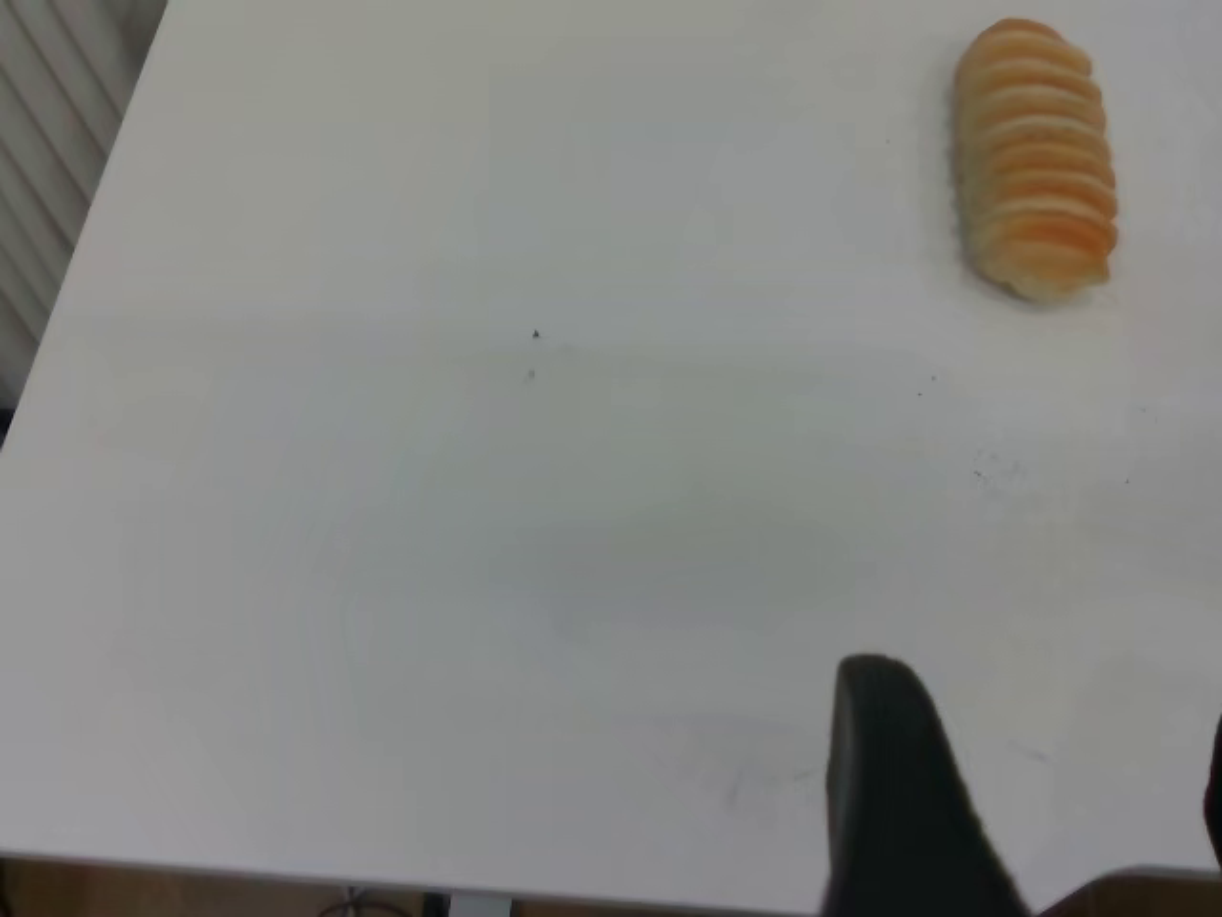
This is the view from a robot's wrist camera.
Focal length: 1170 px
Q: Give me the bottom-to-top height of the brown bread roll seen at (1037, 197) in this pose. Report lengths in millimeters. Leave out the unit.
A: 40
